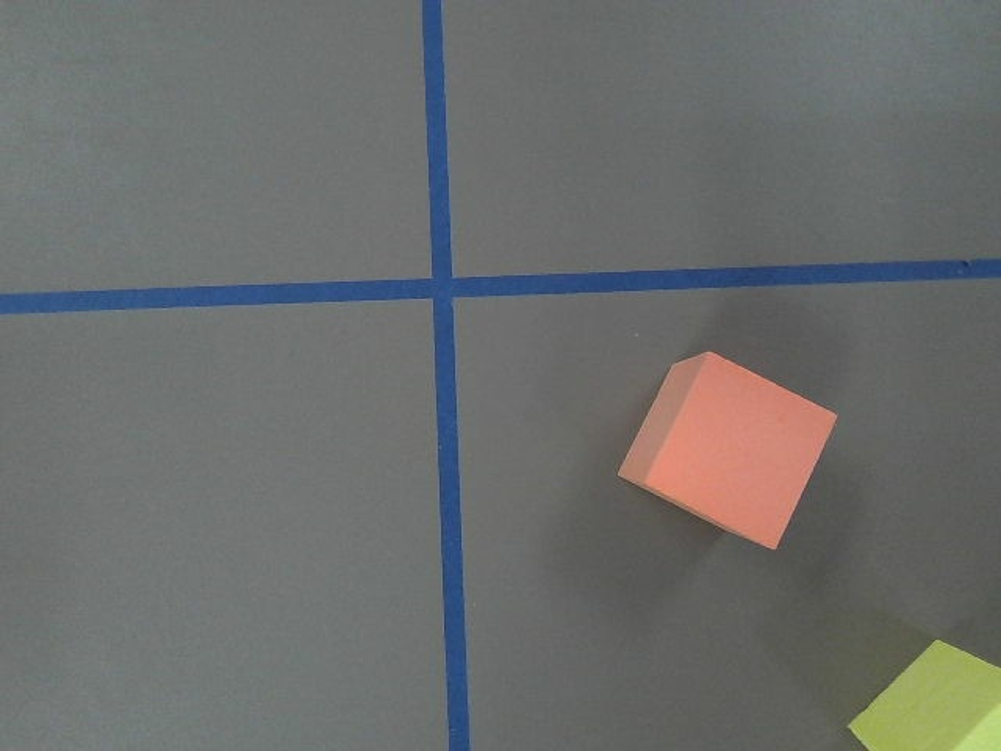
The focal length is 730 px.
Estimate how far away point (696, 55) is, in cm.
37.2
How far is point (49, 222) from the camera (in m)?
0.361
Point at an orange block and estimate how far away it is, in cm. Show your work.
Location: (728, 445)
Edges: (695, 513), (763, 378)
Size in pixels = sqrt((763 - 695)^2 + (513 - 378)^2) = 151 px
Physical size: about 6.3 cm
Depth = focal length * physical size / size in pixels = 730 * 6.3 / 151 = 30.5 cm
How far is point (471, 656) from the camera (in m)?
0.352
